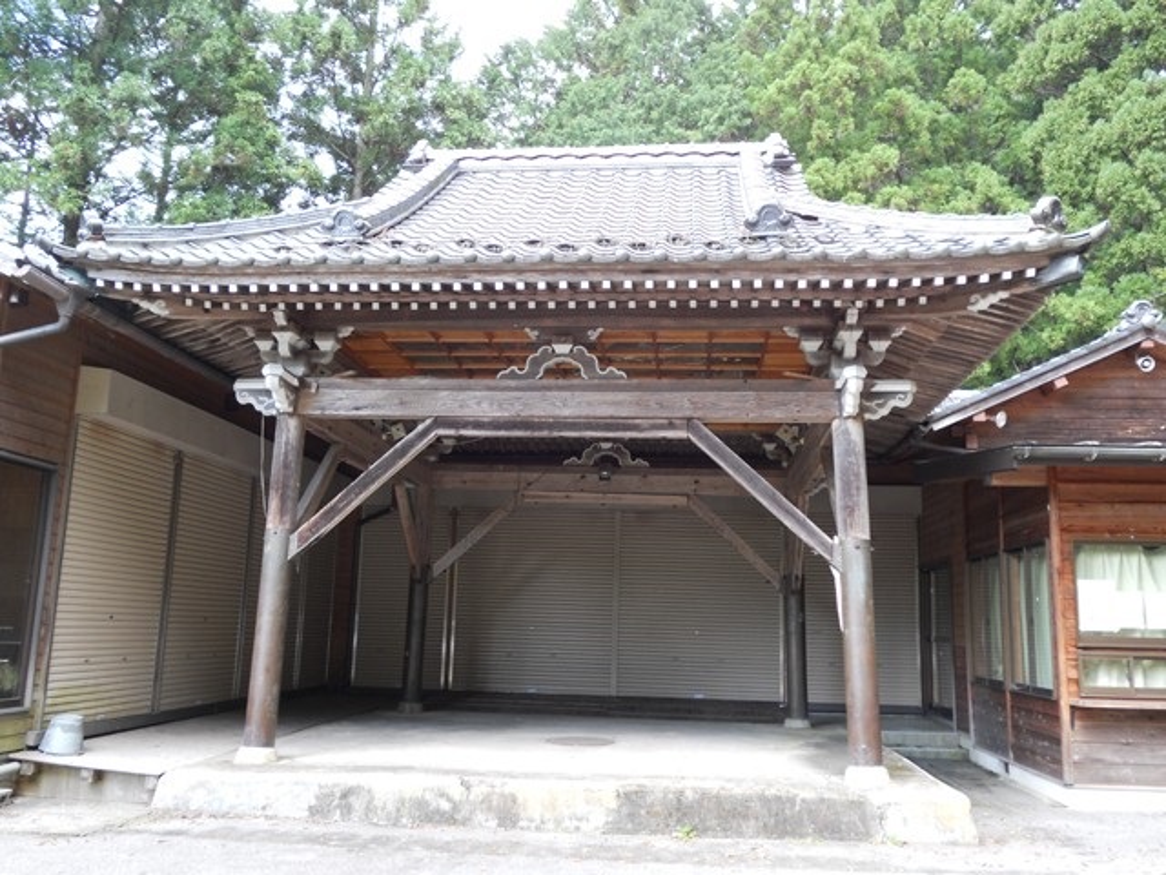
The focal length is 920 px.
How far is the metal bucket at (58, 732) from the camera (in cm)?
600.2
